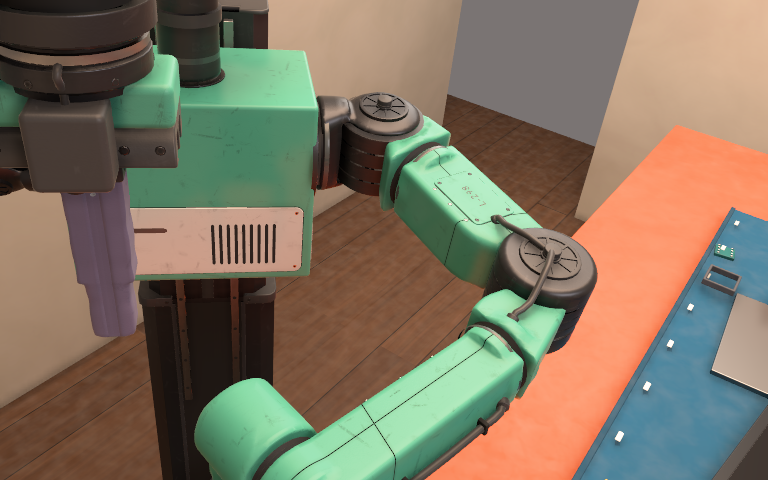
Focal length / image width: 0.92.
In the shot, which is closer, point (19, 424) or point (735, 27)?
point (19, 424)

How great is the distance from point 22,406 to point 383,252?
1304 mm

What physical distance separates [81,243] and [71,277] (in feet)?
5.671

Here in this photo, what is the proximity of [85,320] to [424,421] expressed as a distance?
1.776 meters

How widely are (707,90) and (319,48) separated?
1378 millimetres

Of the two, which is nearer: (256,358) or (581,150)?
(256,358)

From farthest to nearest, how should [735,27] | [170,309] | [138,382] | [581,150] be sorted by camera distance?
[581,150]
[735,27]
[138,382]
[170,309]

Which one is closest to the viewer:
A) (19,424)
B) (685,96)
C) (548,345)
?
(548,345)

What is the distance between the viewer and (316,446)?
1.532ft

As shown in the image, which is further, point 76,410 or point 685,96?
point 685,96

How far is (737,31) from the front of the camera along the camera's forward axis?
2.379 metres

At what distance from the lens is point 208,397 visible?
1138 mm

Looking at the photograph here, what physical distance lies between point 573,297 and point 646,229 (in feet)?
3.506

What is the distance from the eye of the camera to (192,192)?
2.347 ft

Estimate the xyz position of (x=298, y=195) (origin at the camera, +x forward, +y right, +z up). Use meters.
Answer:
(0.739, -0.089, 0.046)

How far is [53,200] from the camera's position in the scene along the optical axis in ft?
5.821

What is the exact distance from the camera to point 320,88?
2.518m

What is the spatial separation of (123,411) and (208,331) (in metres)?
1.038

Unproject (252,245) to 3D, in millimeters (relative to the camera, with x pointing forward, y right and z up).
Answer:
(763, -142, -6)

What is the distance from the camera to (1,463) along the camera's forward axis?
1762 millimetres

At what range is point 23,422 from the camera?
1870 millimetres

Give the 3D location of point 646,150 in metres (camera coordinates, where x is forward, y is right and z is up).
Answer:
(2.729, 1.013, 0.345)

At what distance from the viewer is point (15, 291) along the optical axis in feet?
5.868
